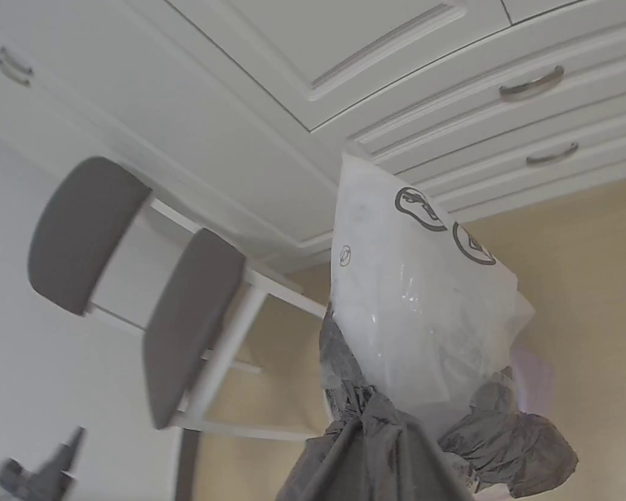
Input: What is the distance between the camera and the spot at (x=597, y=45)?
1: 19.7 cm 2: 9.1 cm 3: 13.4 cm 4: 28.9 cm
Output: 4: 28.9 cm
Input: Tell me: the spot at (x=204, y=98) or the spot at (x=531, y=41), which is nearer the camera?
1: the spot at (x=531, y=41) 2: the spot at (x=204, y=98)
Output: 1: the spot at (x=531, y=41)
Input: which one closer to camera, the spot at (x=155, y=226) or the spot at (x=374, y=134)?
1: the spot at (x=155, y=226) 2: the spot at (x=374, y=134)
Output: 2: the spot at (x=374, y=134)
